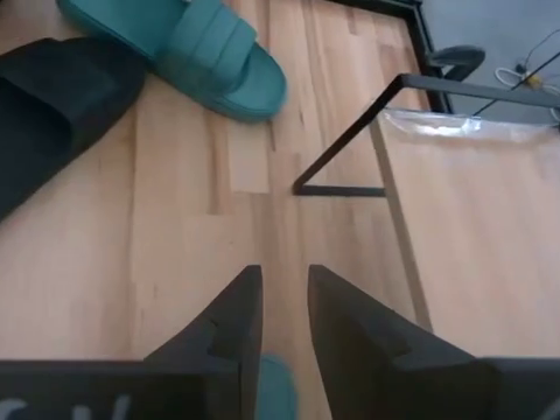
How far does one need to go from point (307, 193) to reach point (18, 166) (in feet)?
0.880

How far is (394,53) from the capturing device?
55.7cm

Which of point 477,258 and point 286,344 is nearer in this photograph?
point 477,258

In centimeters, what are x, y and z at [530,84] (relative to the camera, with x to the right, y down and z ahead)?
(139.8, -70.3, 221.2)

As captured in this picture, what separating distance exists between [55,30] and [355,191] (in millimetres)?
361

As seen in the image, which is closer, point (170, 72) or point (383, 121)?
point (383, 121)

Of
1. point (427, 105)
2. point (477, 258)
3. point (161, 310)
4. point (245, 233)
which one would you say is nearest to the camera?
point (477, 258)

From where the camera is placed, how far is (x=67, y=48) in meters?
0.320

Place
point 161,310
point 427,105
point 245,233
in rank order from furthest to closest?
point 427,105 → point 245,233 → point 161,310

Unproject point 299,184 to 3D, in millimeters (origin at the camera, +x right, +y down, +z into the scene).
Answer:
(19, -26, 397)

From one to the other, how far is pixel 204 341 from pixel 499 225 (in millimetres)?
283

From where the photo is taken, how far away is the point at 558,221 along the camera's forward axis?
0.311 metres

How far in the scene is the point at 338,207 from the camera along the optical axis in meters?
0.420

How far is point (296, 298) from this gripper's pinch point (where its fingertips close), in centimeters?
26.1

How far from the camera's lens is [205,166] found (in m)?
0.379

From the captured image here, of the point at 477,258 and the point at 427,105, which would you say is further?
the point at 427,105

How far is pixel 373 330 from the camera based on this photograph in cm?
6.9

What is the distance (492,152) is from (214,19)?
281 mm

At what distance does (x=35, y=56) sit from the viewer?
29.7cm

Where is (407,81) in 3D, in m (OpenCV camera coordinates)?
(0.087, -0.089, 0.267)

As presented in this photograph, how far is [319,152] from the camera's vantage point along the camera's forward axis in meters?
0.438

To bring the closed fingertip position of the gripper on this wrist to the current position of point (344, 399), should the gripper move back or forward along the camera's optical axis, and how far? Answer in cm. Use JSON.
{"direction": "back", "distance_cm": 2.9}

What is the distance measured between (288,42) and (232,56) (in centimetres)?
13.9

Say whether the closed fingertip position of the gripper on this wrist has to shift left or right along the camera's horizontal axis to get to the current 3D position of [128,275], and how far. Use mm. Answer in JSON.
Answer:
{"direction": "left", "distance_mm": 132}

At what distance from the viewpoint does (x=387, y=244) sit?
1.392 ft

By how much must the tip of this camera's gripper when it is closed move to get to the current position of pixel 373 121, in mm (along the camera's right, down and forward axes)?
(66, -84, 177)

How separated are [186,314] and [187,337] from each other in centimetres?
27.3
